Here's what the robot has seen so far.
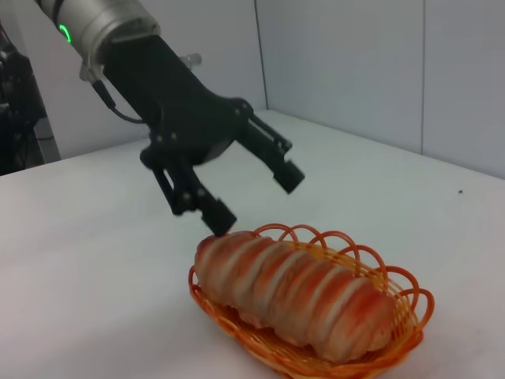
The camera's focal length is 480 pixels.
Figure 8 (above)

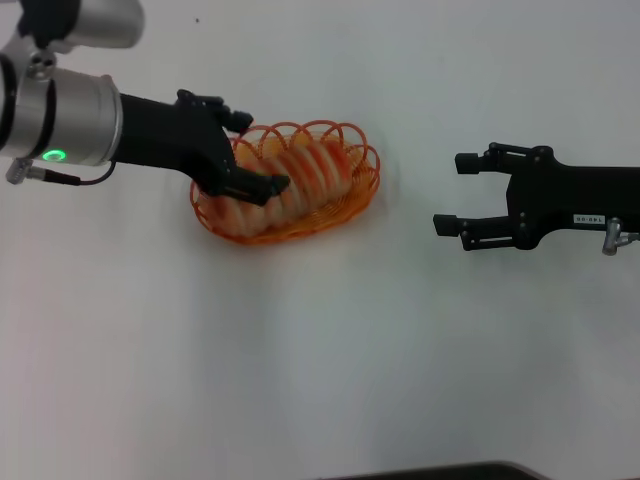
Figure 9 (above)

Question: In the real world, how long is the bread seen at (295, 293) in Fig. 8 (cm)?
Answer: 13.9 centimetres.

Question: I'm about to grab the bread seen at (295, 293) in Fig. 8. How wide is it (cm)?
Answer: 5.5 centimetres.

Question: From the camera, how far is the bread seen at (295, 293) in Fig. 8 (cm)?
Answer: 29.4 centimetres.

